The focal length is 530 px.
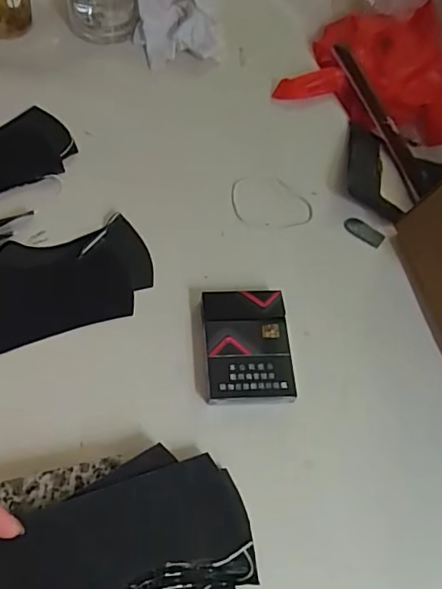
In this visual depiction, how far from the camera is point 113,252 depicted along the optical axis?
456 millimetres

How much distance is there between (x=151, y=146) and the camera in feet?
1.760

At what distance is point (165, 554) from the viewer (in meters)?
0.317

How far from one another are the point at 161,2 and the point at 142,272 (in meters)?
0.325

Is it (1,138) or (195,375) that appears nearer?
(195,375)

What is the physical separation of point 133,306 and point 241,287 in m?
0.091

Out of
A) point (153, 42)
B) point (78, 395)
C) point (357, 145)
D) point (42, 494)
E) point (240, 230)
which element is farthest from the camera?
point (153, 42)

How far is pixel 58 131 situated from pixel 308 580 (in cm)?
45.0

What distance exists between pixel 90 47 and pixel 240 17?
0.176 metres

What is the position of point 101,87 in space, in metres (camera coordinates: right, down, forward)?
(-0.121, -0.209, 0.546)

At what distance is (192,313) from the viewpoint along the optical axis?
0.433 meters

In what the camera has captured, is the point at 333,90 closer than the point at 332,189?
No

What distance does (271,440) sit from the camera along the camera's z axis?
38.7 cm

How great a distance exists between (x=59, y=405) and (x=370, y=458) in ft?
0.777

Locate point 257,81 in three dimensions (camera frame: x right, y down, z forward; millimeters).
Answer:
(40, -235, 604)

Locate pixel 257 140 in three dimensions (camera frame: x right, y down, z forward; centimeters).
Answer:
(3.6, -15.3, 54.1)

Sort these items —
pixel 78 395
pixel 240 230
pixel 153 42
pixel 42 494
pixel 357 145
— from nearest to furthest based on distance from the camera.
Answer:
pixel 42 494
pixel 78 395
pixel 240 230
pixel 357 145
pixel 153 42

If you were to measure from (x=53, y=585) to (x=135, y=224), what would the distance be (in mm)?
288

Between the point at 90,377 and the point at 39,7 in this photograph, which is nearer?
the point at 90,377

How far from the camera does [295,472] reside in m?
0.381

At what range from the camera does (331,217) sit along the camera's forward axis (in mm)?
509

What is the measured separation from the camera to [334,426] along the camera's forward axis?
1.327ft

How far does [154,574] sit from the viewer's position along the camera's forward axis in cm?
30.9
